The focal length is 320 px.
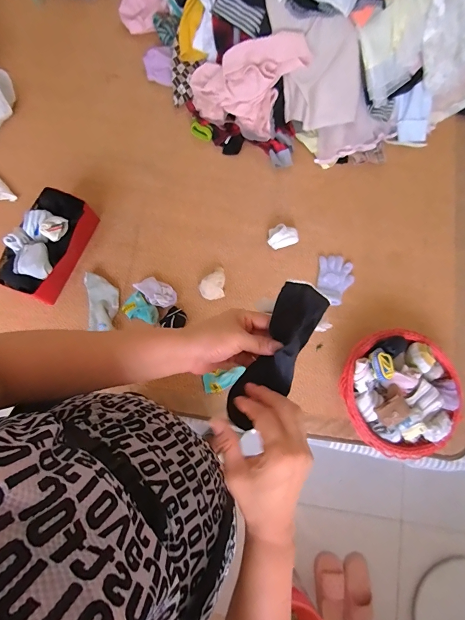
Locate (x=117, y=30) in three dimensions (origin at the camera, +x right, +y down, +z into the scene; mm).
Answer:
(-360, -873, 1015)

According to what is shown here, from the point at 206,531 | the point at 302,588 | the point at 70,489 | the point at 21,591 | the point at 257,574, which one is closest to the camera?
the point at 21,591

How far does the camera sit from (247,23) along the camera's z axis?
88.2 cm

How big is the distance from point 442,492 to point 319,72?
1420mm

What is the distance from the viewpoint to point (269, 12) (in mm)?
831

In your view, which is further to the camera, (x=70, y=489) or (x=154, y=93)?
(x=154, y=93)

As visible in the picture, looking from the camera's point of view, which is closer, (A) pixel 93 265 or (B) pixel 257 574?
(B) pixel 257 574

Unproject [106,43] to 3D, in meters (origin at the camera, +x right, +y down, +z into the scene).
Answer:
(-0.396, -0.837, 1.021)

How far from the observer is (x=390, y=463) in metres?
1.240

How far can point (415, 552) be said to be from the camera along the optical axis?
3.801ft

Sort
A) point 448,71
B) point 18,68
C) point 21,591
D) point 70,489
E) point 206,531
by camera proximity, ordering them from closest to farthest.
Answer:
1. point 21,591
2. point 70,489
3. point 206,531
4. point 448,71
5. point 18,68

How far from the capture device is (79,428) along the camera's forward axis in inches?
13.59

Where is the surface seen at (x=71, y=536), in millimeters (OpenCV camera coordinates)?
(-102, 144, 206)

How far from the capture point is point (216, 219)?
3.231 ft

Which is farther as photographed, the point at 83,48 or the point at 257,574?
the point at 83,48

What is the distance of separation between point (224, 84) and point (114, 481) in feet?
3.395

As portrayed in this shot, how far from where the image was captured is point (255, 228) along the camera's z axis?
3.140 ft

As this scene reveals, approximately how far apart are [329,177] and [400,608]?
4.821 ft

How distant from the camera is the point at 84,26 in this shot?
1.032 metres

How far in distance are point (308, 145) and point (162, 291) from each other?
609mm

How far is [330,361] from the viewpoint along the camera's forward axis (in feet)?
2.810

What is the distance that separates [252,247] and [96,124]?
65.7 centimetres

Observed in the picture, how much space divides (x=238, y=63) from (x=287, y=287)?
0.825 m
